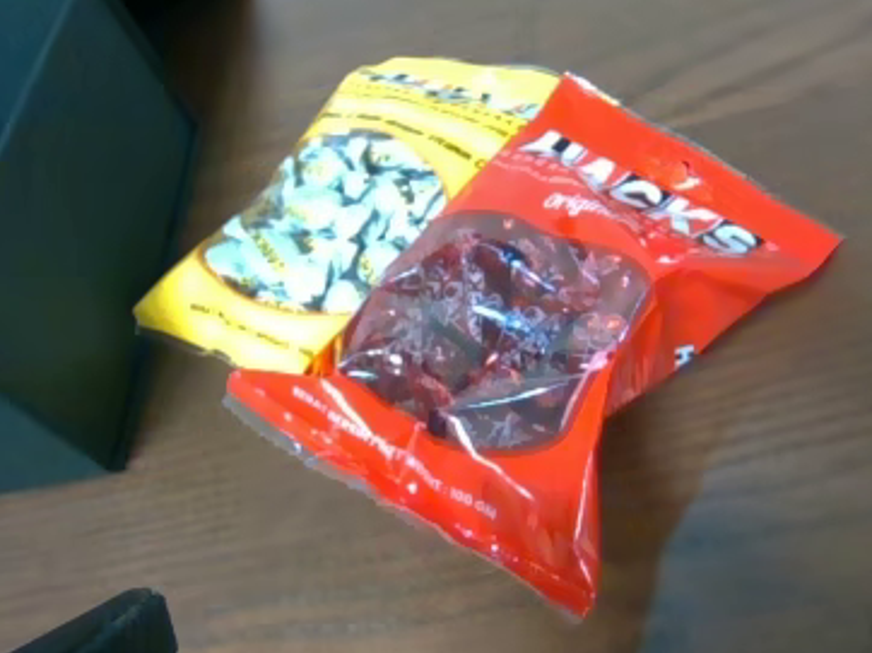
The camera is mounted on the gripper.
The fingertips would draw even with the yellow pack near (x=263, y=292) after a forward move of 170 millimetres.
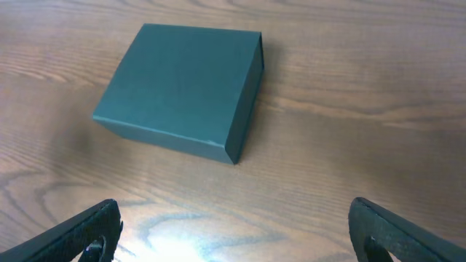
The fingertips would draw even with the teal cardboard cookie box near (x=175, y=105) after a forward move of 220 millimetres.
